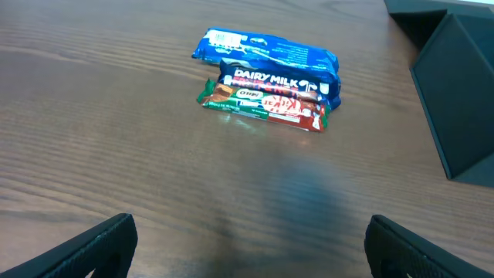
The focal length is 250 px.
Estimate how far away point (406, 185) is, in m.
0.235
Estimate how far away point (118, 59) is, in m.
0.325
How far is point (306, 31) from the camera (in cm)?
39.2
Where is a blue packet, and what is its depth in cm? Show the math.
Pixel: (263, 51)
Endpoints: (200, 42), (338, 65)
Size in pixels = sqrt((338 - 200)^2 + (65 - 42)^2) = 140 px
Actual size ≈ 16.6 cm
Depth = focal length * actual size / size in pixels = 250 * 16.6 / 140 = 29.6 cm
